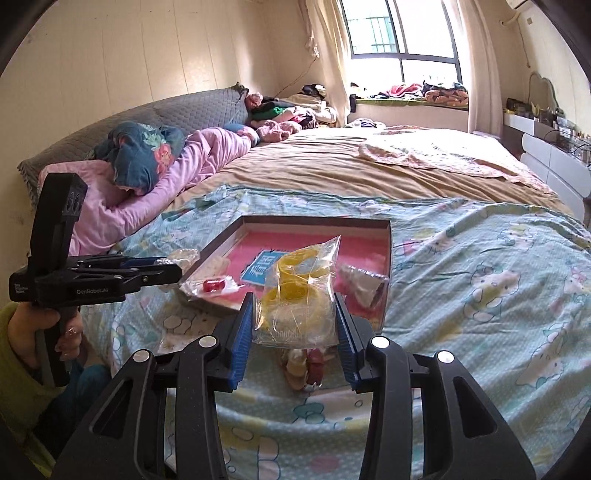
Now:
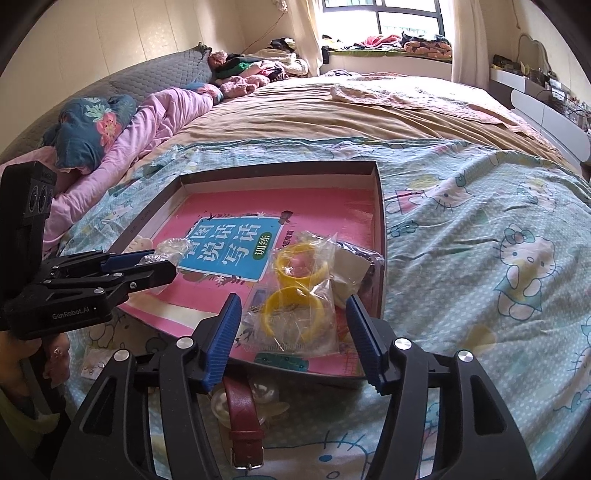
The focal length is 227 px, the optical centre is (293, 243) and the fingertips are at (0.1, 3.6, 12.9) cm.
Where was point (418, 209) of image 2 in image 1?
[416, 253]
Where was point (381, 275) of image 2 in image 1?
[387, 290]
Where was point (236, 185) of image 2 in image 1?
[287, 228]
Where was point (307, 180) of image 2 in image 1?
[341, 230]
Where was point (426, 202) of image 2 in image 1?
[422, 248]
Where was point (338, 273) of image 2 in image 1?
[362, 286]
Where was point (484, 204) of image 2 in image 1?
[465, 249]
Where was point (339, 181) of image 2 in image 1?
[364, 232]
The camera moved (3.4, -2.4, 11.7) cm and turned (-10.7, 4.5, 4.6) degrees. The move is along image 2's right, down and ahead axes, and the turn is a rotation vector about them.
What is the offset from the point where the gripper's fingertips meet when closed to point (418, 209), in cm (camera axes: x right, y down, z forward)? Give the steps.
Match in image 1: (416, 253)
Lens distortion: too large to triangulate
Depth ~ 20.5 cm
Right of the camera ~ 12.8 cm
Down from the camera ~ -3.4 cm
Offset = (right, down, depth) - fingertips = (12.8, -3.4, 20.5) - (0.1, 3.6, 12.9) = (12.7, -7.0, 7.6) cm
Between the fingers? no
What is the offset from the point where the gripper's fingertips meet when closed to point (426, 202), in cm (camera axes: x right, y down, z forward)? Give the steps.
Match in image 1: (422, 248)
Lens distortion: too large to triangulate
Depth ~ 20.7 cm
Right of the camera ~ 14.0 cm
Down from the camera ~ -4.2 cm
Offset = (right, down, depth) - fingertips = (14.0, -4.2, 20.7) - (0.1, 3.6, 12.9) = (13.9, -7.8, 7.8) cm
Between the fingers? no
